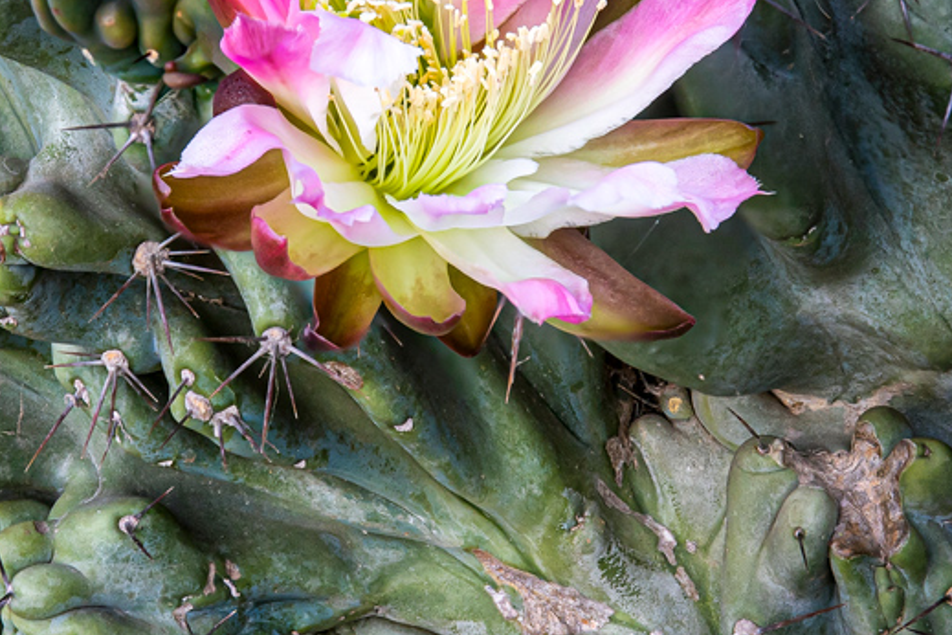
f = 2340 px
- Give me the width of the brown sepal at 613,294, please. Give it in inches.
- Maybe 0.5 in.
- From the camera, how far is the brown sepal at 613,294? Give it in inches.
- About 16.5 in from the camera.
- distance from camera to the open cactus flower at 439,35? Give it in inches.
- Looks like 16.8 in.
